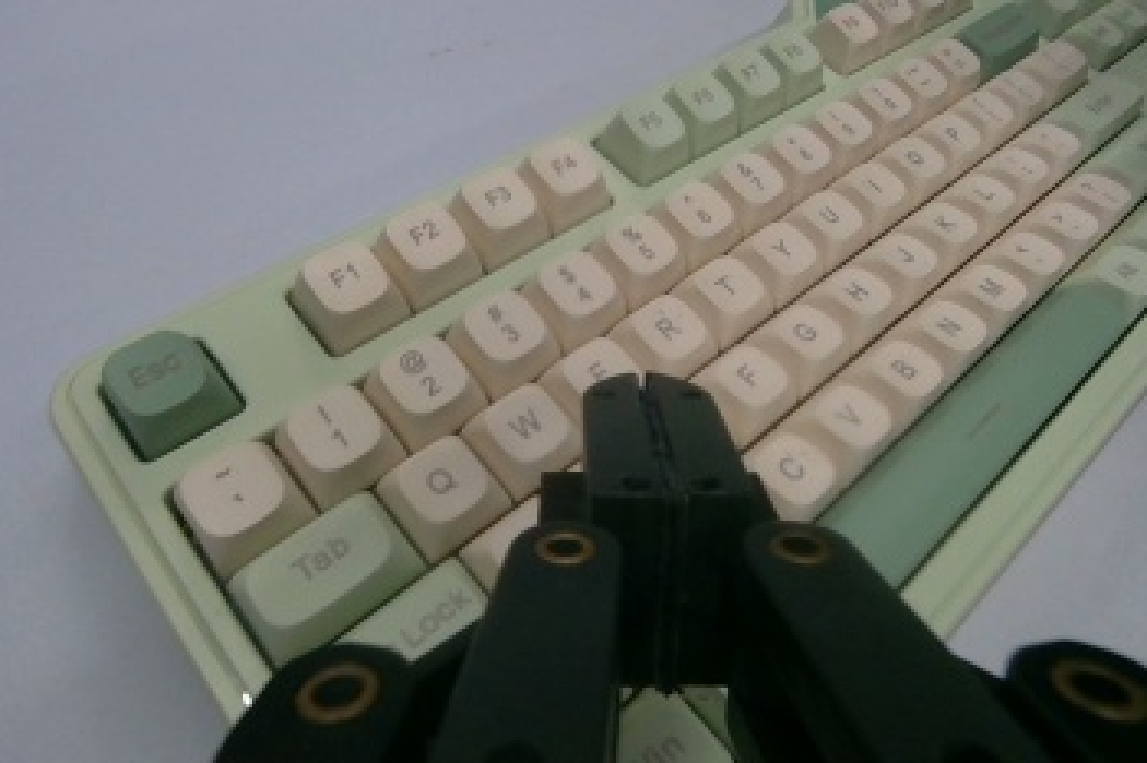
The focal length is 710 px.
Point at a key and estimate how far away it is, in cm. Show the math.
Location: (339, 568)
Opposite edges: (250, 627), (394, 531)
Apparent size = √((394 - 250)² + (627 - 531)²) = 173 px
Real size ≈ 2.6 cm
Distance = focal length × real size / apparent size = 710 × 2.6 / 173 = 10.7 cm
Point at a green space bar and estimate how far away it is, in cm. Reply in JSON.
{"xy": [902, 505], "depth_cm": 13.3}
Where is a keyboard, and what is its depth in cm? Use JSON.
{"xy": [902, 227], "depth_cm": 17.7}
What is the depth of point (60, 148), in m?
0.21
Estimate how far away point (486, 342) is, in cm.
13.8
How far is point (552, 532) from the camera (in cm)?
7.1
